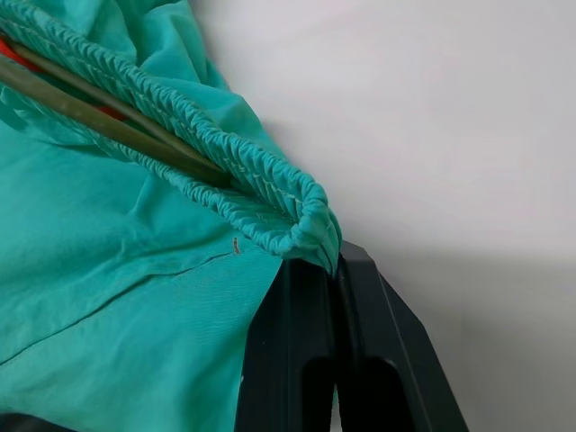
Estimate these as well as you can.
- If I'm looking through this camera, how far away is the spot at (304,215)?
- The depth is 6.9 cm.
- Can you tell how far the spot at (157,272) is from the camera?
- It's 11.8 cm away.
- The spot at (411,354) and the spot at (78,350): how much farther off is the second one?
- My estimate is 5.9 cm.
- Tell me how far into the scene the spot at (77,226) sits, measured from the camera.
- About 12.8 cm from the camera.
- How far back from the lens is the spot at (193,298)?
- Approximately 11.2 cm.
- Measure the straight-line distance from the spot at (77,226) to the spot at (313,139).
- Around 9.7 cm, point to point.
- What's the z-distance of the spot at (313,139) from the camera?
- It's 15.0 cm away.
